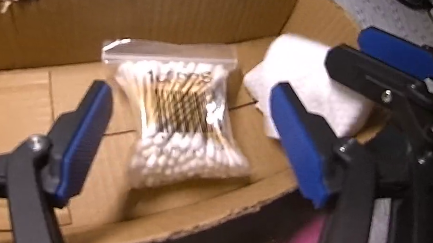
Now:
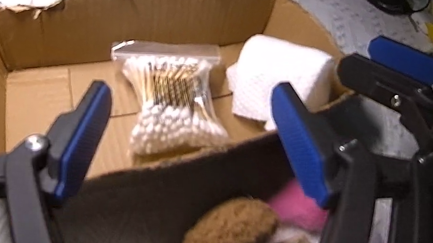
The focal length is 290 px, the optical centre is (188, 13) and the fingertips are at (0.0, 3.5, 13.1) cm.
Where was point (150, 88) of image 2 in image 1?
[151, 105]
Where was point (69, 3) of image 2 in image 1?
out of view
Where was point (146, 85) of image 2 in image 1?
[146, 99]
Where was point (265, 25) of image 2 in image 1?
[287, 19]
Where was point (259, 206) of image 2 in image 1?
out of view
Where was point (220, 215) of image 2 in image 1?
out of view
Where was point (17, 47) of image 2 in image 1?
out of view
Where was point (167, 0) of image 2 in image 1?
out of view
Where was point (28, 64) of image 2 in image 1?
[0, 66]
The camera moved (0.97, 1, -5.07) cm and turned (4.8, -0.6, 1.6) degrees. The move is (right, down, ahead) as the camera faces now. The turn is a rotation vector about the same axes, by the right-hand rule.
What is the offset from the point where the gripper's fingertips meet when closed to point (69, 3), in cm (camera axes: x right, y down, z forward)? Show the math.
Match in image 1: out of view, so can't triangulate
Depth by eye: about 19.8 cm
Right of the camera: about -8.6 cm
Down from the camera: about -0.8 cm
Offset = (right, down, depth) - fingertips = (-8.6, -0.8, 19.8) - (0.0, 3.5, 13.1) = (-8.6, -4.3, 6.7) cm
If I closed now, would that point be between the fingertips? no
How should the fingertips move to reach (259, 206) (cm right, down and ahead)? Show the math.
Match in image 1: out of view, so can't triangulate
Depth by eye: about 11.1 cm
Right of the camera: about 3.3 cm
Down from the camera: about 9.0 cm
Offset = (right, down, depth) - fingertips = (3.3, 9.0, 11.1) - (0.0, 3.5, 13.1) = (3.3, 5.5, -2.0) cm
If I closed now, would that point be between the fingertips? no
